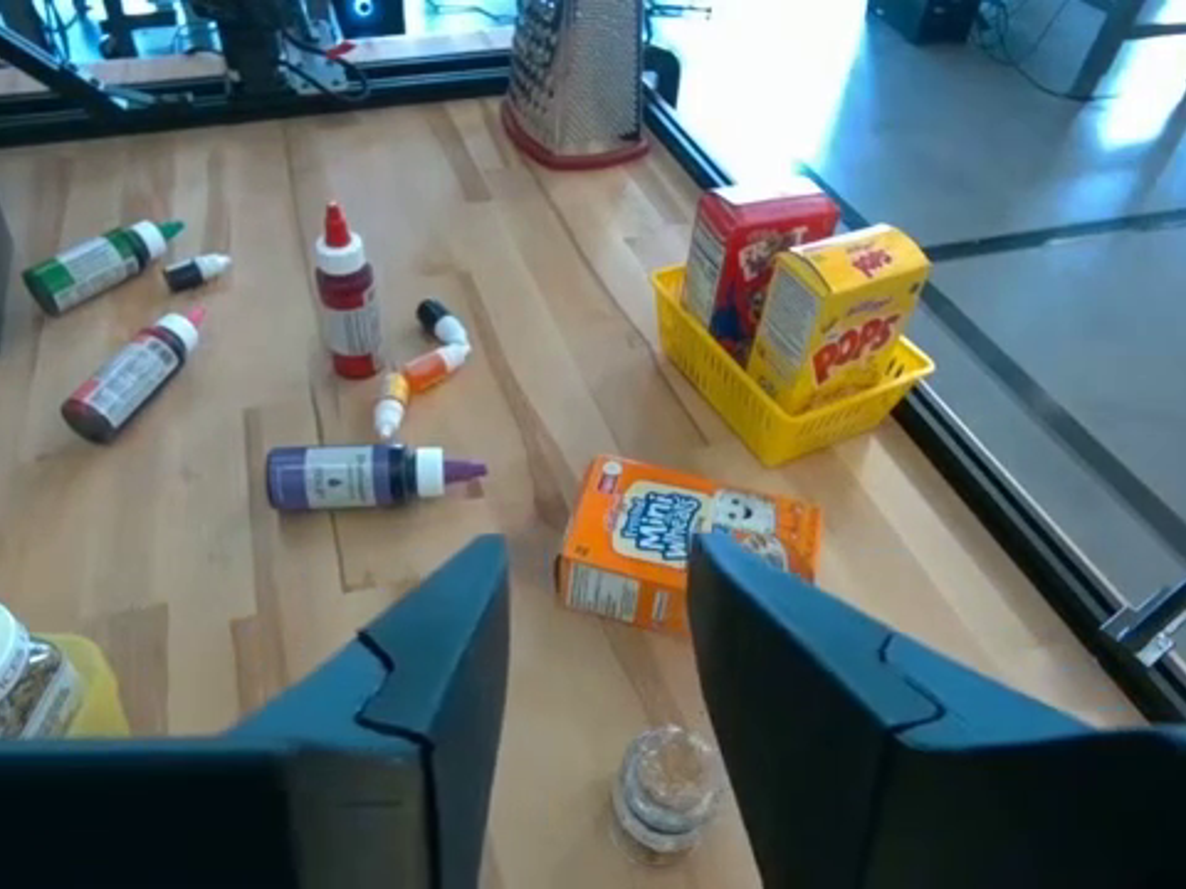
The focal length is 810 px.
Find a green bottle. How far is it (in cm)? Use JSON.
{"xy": [75, 275], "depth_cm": 56.2}
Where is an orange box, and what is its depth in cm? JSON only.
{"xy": [646, 505], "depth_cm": 41.4}
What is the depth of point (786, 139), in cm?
262.0
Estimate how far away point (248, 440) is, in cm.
49.2
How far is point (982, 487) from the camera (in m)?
0.464
